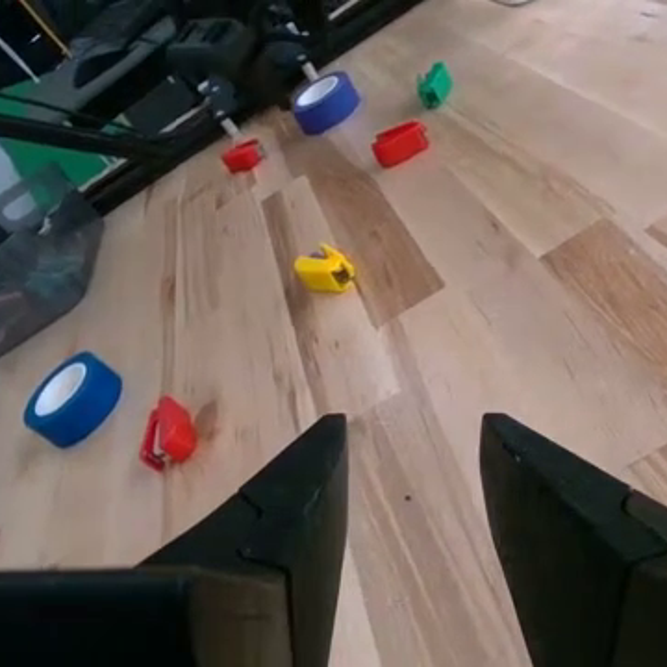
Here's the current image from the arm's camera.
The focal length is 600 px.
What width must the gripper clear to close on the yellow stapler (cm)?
3.0 cm
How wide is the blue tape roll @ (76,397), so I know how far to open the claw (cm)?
5.9 cm
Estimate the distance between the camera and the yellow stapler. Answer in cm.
35.2 cm
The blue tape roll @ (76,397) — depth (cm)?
38.4 cm
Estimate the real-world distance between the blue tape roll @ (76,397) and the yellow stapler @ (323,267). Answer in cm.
18.2 cm
